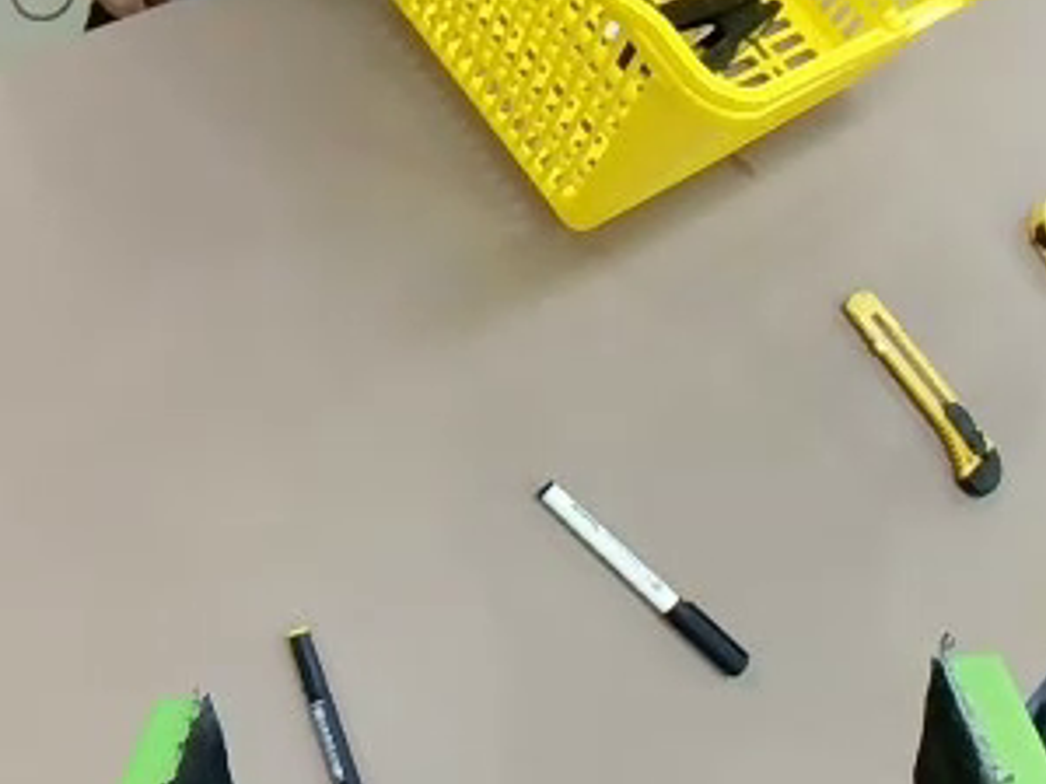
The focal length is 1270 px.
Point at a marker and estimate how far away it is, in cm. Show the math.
Location: (690, 624)
Edges: (544, 489), (744, 670)
Size in pixels = sqrt((744 - 544)**2 + (670 - 489)**2) = 270 px
Physical size ~ 13.7 cm
Distance from the camera = focal length * physical size / size in pixels = 1270 * 13.7 / 270 = 64.4 cm
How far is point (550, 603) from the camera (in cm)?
60.0
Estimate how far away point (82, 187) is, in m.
0.612
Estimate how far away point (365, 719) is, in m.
0.547
